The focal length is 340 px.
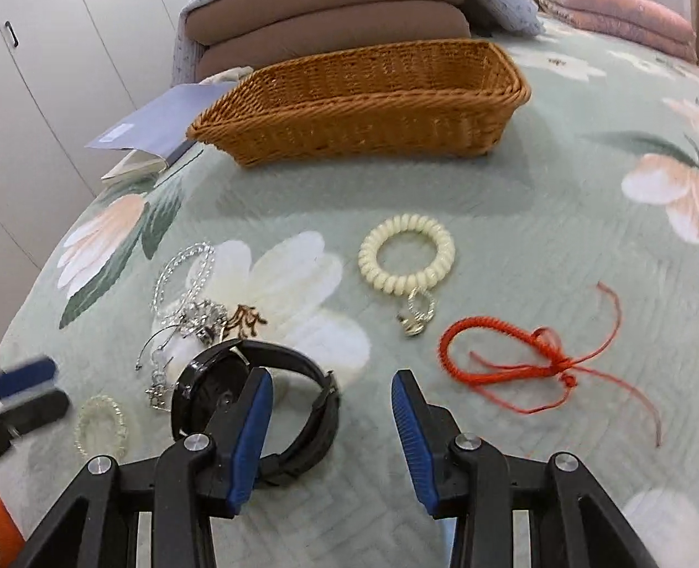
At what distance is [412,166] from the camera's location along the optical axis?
9.56 inches

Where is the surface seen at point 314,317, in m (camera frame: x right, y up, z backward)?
(-0.018, -0.017, -0.175)

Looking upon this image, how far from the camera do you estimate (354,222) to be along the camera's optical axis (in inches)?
8.49

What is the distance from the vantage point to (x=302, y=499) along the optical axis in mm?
117

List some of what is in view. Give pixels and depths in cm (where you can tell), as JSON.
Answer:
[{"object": "purple-grey book", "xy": [157, 121], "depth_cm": 40.6}, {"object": "red cord bracelet", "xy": [505, 353]}, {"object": "black watch", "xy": [188, 391], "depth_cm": 11.9}, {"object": "pink quilt", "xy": [615, 17]}, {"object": "brown wicker basket", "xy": [361, 105], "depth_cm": 19.9}, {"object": "cream spiral hair tie", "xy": [405, 254]}]

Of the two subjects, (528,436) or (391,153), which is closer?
(528,436)

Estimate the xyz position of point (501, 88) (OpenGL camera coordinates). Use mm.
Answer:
(122, 154, -217)

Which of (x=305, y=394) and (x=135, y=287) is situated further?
(x=135, y=287)

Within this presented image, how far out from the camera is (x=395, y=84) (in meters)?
0.323

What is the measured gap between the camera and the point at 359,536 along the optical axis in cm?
10.3

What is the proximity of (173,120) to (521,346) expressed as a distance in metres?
0.509

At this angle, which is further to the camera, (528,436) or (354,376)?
(354,376)

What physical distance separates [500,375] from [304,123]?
20.6cm

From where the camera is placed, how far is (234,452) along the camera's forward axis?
0.228 ft

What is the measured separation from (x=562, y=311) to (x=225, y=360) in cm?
15.8

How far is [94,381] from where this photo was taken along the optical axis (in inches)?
6.92

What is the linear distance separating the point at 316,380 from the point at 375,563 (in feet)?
0.258

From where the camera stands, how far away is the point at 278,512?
11.4 cm
